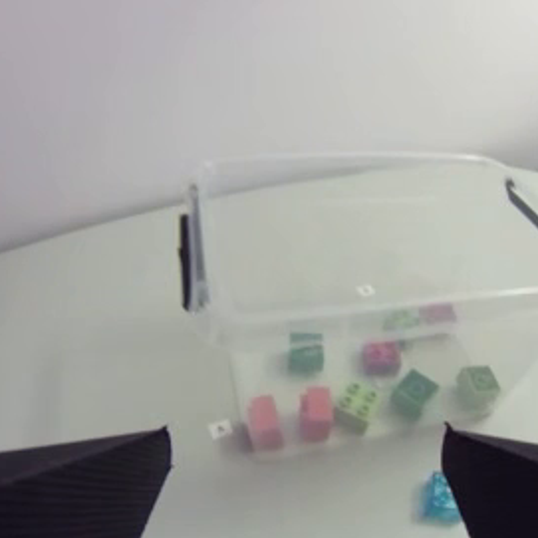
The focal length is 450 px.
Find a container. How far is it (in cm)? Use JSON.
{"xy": [388, 259], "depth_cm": 42.0}
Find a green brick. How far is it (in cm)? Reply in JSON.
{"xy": [417, 388], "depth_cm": 31.4}
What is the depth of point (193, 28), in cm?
46.8
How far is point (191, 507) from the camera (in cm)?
31.5
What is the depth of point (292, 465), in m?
0.348
